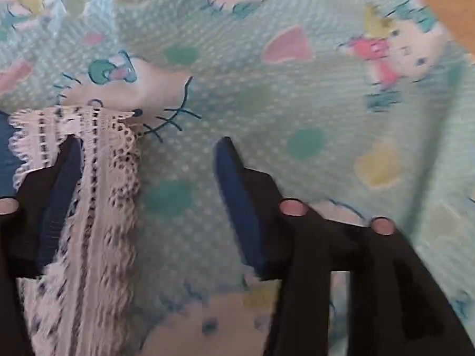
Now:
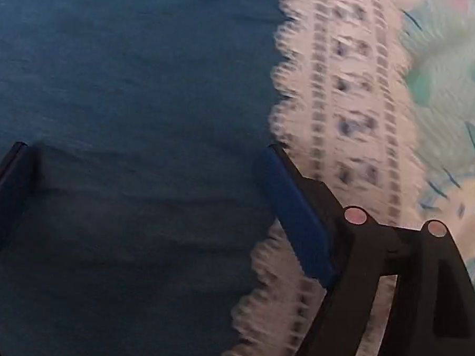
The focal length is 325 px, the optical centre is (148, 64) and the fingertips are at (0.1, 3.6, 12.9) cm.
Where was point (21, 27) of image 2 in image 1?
out of view
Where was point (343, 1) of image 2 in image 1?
[65, 135]
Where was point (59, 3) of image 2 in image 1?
out of view
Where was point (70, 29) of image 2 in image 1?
out of view
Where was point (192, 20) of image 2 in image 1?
out of view
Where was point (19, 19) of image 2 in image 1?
out of view
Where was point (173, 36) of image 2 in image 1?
out of view
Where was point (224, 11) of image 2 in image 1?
out of view
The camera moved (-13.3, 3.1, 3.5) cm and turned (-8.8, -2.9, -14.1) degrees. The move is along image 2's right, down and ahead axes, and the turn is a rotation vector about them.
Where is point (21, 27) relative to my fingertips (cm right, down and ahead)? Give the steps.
Same point in image 1: out of view, so can't triangulate
Depth by eye ≈ 14.0 cm
Right of the camera ≈ -5.8 cm
Down from the camera ≈ -1.7 cm
From the fingertips = (right, down, depth) - fingertips = (-5.8, -1.7, 14.0) - (0.1, 3.6, 12.9) = (-5.9, -5.3, 1.1) cm
Between the fingers? no
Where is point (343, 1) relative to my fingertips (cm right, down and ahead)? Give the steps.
Same point in image 1: (65, 135)
Lens distortion: too large to triangulate
Depth by eye ≈ 13.5 cm
Right of the camera ≈ 9.5 cm
Down from the camera ≈ -3.0 cm
From the fingertips = (right, down, depth) - fingertips = (9.5, -3.0, 13.5) - (0.1, 3.6, 12.9) = (9.4, -6.6, 0.6) cm
Between the fingers? no
